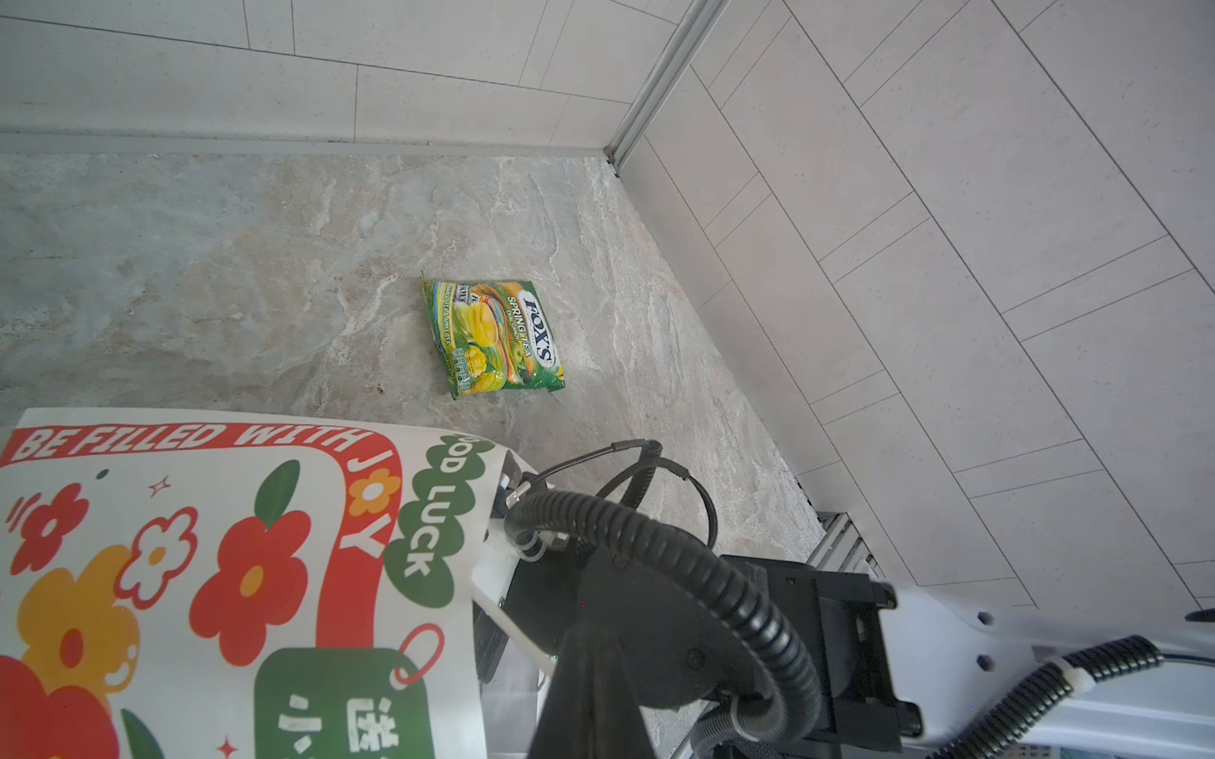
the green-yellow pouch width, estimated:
13 centimeters
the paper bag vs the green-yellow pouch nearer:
the paper bag
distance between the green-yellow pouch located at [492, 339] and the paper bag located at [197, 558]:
32 centimeters
